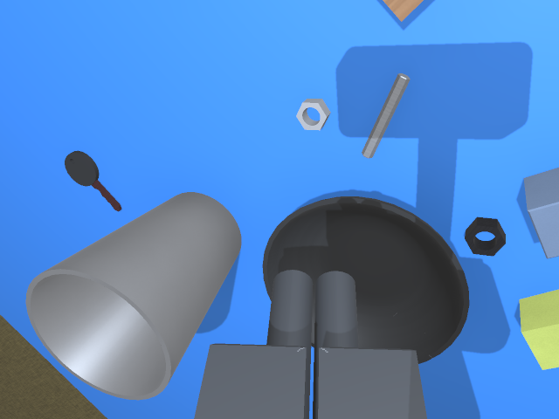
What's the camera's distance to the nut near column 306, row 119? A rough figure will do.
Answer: 28 cm
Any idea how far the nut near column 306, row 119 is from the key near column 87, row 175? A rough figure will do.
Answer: 18 cm
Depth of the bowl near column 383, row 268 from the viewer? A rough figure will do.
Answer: 31 cm
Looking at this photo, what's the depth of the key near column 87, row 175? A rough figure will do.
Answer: 37 cm
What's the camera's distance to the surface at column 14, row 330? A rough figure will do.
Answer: 227 cm
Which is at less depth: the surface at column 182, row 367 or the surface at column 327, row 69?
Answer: The surface at column 327, row 69
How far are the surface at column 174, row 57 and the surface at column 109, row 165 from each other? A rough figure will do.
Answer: 11 cm
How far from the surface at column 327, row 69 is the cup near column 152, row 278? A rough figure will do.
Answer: 15 cm
